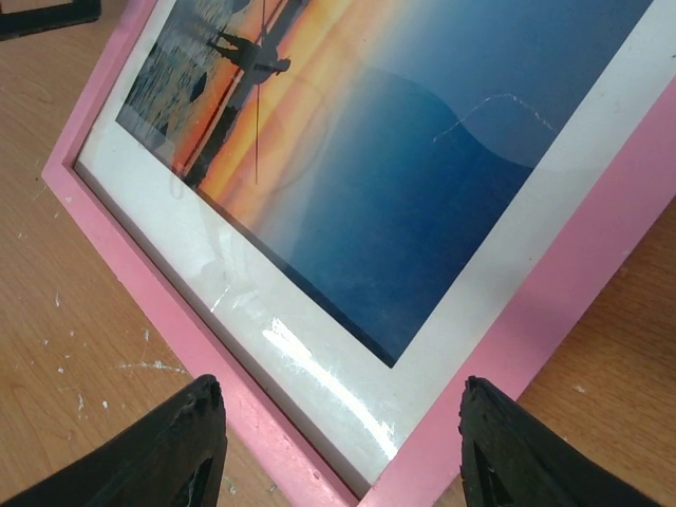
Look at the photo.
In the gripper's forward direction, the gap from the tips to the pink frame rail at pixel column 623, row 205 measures 61 mm.
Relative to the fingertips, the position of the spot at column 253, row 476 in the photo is lower.
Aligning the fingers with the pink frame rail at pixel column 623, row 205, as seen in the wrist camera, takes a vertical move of 23 mm up.
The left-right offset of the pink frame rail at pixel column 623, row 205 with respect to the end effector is 94 mm to the right.
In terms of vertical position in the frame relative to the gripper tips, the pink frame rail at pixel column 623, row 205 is further up.
